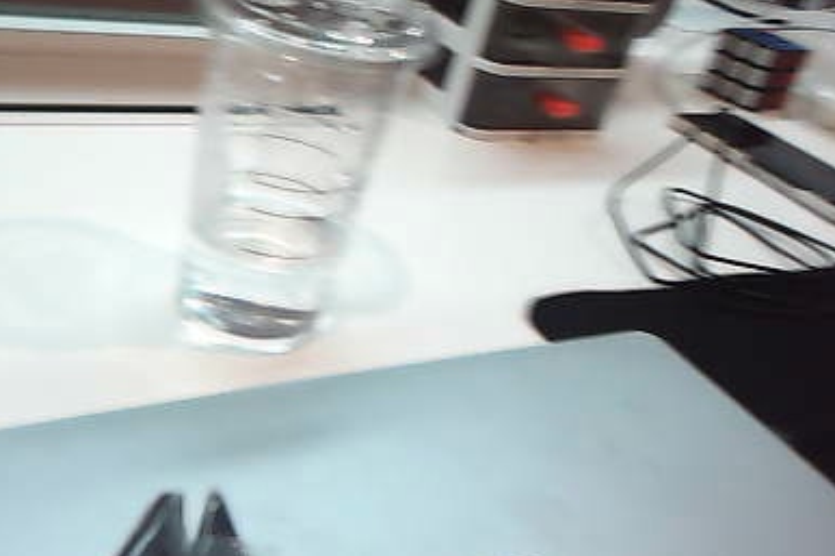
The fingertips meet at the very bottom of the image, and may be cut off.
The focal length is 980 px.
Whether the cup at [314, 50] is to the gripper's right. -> Yes
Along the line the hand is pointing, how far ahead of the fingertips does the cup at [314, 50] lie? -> Estimated 25.2 cm.
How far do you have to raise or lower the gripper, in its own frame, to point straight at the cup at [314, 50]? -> Shift 6.1 cm down.
